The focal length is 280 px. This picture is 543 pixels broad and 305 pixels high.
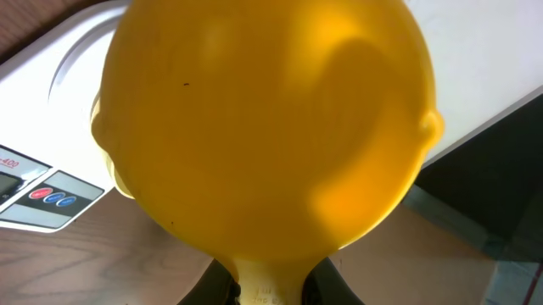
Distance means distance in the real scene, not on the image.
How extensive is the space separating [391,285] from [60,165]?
3.204 feet

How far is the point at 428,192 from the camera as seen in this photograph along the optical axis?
89.2 centimetres

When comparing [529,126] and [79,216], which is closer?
[79,216]

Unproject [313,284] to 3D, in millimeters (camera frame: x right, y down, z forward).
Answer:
(9, 30, 62)

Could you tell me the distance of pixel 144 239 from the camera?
47.3cm

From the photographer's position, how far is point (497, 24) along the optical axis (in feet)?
1.151

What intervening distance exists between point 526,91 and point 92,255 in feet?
2.276

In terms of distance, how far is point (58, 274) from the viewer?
33.4 cm

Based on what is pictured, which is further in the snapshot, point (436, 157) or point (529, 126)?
point (436, 157)

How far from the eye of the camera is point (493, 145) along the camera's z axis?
591mm

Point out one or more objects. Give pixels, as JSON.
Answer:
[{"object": "yellow scoop", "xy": [264, 127]}]

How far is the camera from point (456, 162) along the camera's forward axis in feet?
2.273

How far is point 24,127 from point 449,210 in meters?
1.099

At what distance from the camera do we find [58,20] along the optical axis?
181 millimetres

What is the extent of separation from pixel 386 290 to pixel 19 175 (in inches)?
38.89

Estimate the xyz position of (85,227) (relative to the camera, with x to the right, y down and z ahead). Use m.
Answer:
(-0.225, 0.089, 0.326)

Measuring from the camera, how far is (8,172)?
19.3 centimetres

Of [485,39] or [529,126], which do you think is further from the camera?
[529,126]
